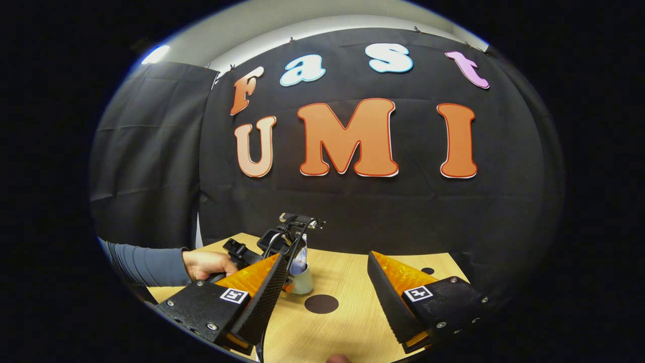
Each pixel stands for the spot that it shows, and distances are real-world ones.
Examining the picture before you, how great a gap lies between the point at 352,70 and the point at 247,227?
1017mm

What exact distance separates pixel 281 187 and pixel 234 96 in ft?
2.47

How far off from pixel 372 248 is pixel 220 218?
2.787 ft

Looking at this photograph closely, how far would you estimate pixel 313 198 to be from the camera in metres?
0.62

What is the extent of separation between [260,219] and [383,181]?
610 mm

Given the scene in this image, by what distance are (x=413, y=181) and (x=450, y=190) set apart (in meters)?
0.14

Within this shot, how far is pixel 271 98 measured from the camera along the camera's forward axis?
62.2cm

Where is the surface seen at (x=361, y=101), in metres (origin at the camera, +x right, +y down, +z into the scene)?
(0.129, -0.335, 0.478)

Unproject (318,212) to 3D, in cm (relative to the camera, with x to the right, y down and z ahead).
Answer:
(-2.4, 11.8, 62.8)

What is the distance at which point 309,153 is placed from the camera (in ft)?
1.93

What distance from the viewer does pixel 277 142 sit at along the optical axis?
63.9cm

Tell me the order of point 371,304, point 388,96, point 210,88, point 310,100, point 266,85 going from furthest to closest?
point 210,88 → point 266,85 → point 310,100 → point 388,96 → point 371,304

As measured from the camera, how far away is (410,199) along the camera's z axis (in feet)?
1.59

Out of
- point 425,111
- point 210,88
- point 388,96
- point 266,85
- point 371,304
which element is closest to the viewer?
point 371,304

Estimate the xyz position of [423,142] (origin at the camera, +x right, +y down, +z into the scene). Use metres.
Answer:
(0.320, -0.160, 0.431)

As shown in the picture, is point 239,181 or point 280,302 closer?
point 280,302

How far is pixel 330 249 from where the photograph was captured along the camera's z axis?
2.100 feet

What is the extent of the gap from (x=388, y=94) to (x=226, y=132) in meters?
0.85

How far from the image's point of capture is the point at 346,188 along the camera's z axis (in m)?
0.56

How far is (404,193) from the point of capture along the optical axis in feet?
1.60

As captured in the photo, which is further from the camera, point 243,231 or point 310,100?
point 243,231

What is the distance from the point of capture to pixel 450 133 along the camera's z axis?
1.258ft

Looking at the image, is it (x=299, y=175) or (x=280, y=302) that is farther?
(x=299, y=175)
